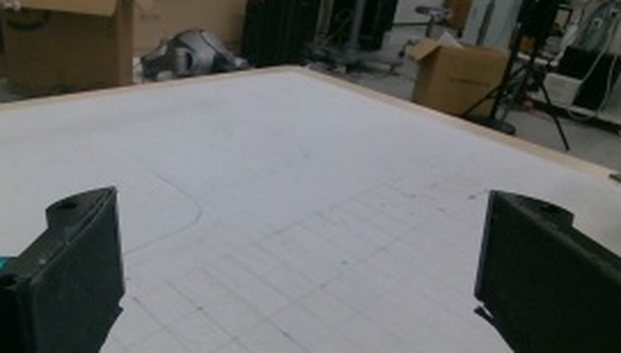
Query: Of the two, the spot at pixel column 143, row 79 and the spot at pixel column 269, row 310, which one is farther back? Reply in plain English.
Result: When the spot at pixel column 143, row 79 and the spot at pixel column 269, row 310 are compared by camera distance, the farther is the spot at pixel column 143, row 79.
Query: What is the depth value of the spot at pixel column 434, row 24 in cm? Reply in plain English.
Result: The spot at pixel column 434, row 24 appears at a camera distance of 433 centimetres.
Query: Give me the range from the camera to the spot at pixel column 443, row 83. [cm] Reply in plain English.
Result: The estimated depth of the spot at pixel column 443, row 83 from the camera is 289 centimetres.
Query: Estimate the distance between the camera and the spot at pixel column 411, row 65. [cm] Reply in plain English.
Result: The distance between the camera and the spot at pixel column 411, row 65 comes out to 394 centimetres.
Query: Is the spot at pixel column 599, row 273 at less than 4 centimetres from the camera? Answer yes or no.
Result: No.
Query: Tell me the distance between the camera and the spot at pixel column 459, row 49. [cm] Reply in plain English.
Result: The distance from the camera to the spot at pixel column 459, row 49 is 280 centimetres.
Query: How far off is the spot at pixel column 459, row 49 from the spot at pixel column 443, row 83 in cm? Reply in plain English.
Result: The distance of the spot at pixel column 443, row 83 from the spot at pixel column 459, row 49 is about 20 centimetres.
